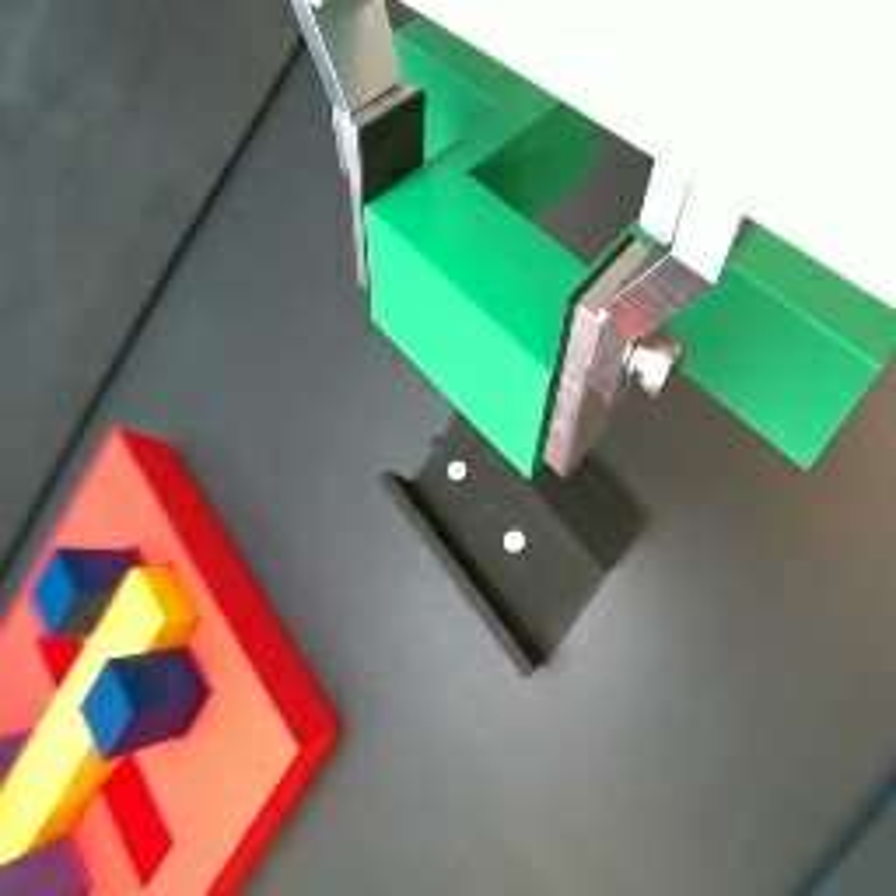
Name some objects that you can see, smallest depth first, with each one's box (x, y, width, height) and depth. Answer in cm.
- blue block: [80, 648, 130, 112]; 30.1 cm
- blue block: [32, 550, 108, 87]; 32.4 cm
- red puzzle board: [0, 430, 340, 466]; 33.0 cm
- black metal bracket: [385, 416, 252, 260]; 33.5 cm
- yellow block: [0, 567, 200, 297]; 34.6 cm

